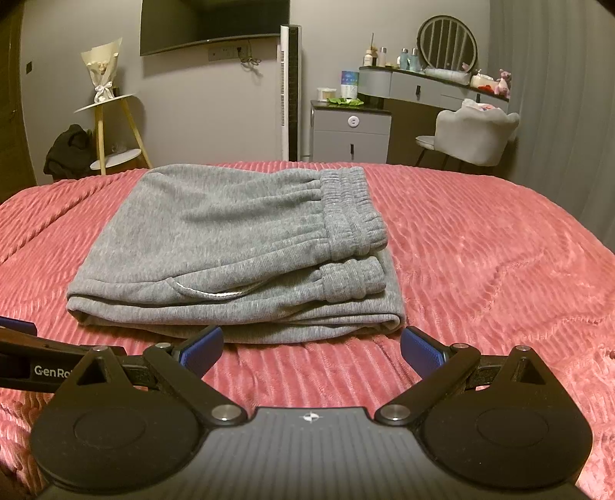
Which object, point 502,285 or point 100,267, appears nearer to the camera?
point 100,267

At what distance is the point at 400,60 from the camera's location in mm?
1359

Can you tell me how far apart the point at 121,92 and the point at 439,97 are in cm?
212.1

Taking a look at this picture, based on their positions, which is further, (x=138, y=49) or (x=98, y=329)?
(x=138, y=49)

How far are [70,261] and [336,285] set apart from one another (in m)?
0.328

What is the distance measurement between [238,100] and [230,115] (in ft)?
0.383

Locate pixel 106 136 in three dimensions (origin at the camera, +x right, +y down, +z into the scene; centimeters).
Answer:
(-155.5, -94.0, 162.1)

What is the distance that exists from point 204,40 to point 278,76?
0.555 metres

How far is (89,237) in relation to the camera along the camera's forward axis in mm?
311

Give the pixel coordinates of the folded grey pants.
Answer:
(231, 239)

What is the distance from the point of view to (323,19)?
1.277 m

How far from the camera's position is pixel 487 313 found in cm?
23.5

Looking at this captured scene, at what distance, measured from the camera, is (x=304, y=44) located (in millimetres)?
1383

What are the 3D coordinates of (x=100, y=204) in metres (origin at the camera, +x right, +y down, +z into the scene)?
(-0.378, -0.101, 0.406)

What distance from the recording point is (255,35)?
1319 mm

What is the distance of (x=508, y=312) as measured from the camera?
233 millimetres

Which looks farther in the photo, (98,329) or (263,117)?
(263,117)

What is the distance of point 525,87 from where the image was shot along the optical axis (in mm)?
1038

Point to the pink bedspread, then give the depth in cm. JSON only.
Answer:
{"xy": [481, 269], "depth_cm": 28.9}
